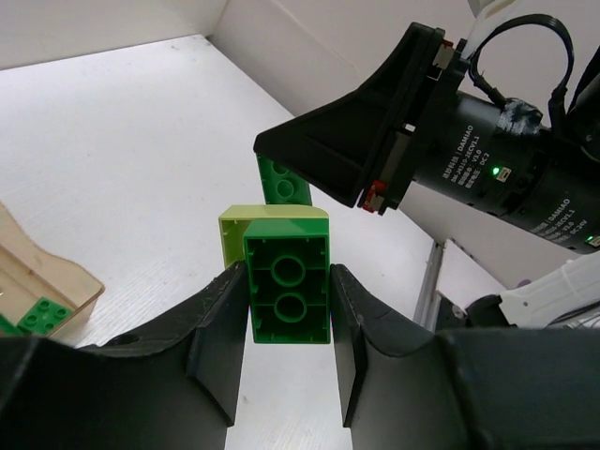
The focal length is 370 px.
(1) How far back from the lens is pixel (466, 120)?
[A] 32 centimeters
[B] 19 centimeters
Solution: B
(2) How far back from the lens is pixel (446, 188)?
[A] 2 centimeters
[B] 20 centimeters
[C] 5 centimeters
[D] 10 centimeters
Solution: B
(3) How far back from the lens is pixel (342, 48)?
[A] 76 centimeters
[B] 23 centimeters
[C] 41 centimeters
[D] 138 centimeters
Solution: A
